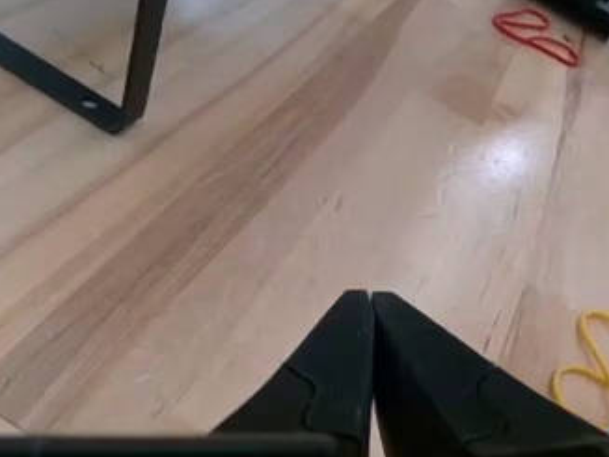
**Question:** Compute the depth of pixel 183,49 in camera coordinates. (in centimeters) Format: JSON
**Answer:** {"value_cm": 29.3}

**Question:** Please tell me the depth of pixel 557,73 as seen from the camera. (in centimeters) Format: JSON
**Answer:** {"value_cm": 43.1}

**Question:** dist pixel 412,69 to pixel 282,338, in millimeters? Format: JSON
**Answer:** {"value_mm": 218}

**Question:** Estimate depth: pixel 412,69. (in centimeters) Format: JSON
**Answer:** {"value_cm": 36.0}

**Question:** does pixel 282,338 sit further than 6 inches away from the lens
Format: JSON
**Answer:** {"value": true}

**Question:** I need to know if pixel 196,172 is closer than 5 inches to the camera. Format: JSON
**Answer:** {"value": false}

